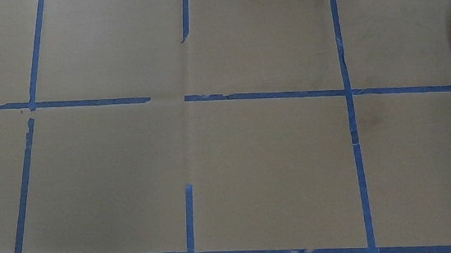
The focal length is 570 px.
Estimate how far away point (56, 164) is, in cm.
85.2
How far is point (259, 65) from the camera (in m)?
0.901
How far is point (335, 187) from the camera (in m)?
0.815
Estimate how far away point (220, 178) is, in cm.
82.9
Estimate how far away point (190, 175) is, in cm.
83.3
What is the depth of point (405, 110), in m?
0.860
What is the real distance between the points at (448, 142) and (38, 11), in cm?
67.8
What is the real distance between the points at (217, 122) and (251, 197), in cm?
12.6
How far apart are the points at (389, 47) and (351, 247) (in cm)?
32.7
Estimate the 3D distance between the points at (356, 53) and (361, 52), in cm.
0.8
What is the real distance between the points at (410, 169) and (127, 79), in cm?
44.2
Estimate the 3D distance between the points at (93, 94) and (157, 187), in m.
0.185
